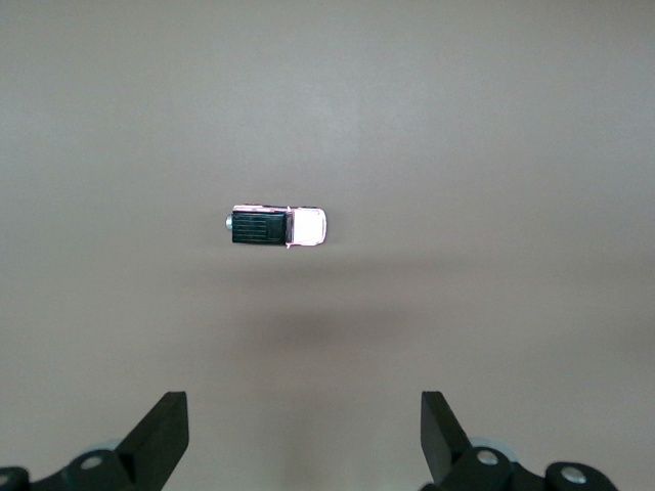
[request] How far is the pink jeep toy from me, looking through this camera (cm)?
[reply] 52.1
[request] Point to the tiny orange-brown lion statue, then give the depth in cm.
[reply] Not in view
